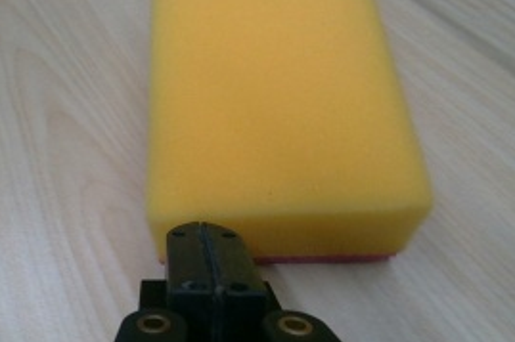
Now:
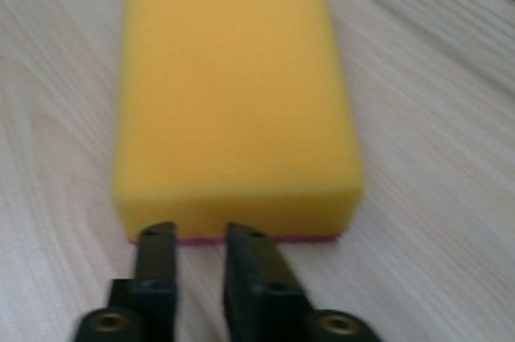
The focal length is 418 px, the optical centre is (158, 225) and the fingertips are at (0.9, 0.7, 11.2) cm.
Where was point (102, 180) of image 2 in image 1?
[120, 184]
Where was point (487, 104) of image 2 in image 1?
out of view
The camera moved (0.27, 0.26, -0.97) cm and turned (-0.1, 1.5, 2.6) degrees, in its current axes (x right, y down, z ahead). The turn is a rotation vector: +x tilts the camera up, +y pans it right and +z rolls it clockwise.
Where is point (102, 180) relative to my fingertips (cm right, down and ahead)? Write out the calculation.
Same point in image 1: (120, 184)
Lens distortion: small
Without the rotation = (120, 184) rotated by (0.1, -1.5, -2.6) degrees = (107, 185)
Parallax in x = 107 − 102 = 5 px, too small to triangulate
Depth ≈ 15.6 cm
Right of the camera = (x − centre x) × depth / focal length = (102 − 158) × 15.6 / 418 = -2.1 cm
Down from the camera = (y − centre y) × depth / focal length = (180 − 225) × 15.6 / 418 = -1.7 cm
From the fingertips = (right, down, depth) − fingertips = (-2.1, -1.7, 15.6) − (0.9, 0.7, 11.2) = (-3.0, -2.4, 4.4) cm
Would closing now pinch that exact spot? no
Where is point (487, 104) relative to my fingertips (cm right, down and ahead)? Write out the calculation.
Same point in image 1: out of view, so can't triangulate
Depth ≈ 14.5 cm
Right of the camera ≈ 11.6 cm
Down from the camera ≈ -4.3 cm
From the fingertips = (right, down, depth) − fingertips = (11.6, -4.3, 14.5) − (0.9, 0.7, 11.2) = (10.7, -5.0, 3.3) cm
Would closing now pinch that exact spot? no
